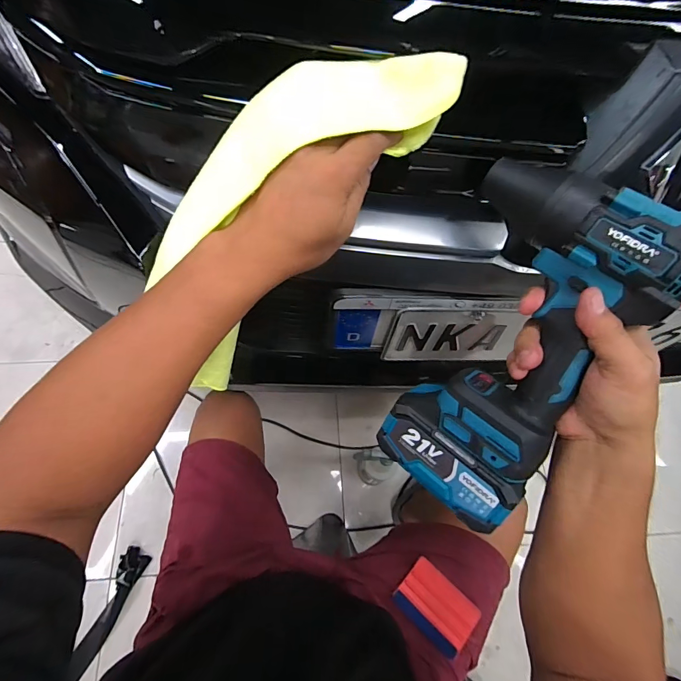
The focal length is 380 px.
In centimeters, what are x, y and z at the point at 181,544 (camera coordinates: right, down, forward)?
(-21.5, 27.6, 51.9)

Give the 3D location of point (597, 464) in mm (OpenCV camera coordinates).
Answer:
(189, 91, 283)

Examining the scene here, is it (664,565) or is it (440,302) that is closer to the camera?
(440,302)

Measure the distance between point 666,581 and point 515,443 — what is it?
3.847 feet

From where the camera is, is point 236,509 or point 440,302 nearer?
point 440,302

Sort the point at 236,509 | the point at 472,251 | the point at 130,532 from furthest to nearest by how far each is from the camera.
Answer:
the point at 130,532, the point at 236,509, the point at 472,251

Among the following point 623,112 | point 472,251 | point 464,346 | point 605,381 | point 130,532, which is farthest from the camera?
point 130,532

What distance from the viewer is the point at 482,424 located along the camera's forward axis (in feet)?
0.942

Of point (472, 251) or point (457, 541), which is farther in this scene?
point (457, 541)

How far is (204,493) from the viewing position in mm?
554

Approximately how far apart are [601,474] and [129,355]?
340 mm

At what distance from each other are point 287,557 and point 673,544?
44.00 inches

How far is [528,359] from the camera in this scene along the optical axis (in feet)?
0.905

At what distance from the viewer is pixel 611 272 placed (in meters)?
0.244

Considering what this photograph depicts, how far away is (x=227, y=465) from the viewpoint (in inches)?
22.94

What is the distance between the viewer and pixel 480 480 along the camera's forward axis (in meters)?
0.292

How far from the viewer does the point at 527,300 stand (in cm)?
28.1

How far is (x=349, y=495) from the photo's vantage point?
1.052 metres

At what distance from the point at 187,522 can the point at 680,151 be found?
0.675 m

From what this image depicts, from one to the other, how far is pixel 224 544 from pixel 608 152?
23.02 inches

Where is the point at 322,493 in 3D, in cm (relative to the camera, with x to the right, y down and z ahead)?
(-4.9, 41.9, 105.2)

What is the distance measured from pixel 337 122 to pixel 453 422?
9.20 inches

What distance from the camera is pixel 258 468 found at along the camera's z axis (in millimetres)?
621
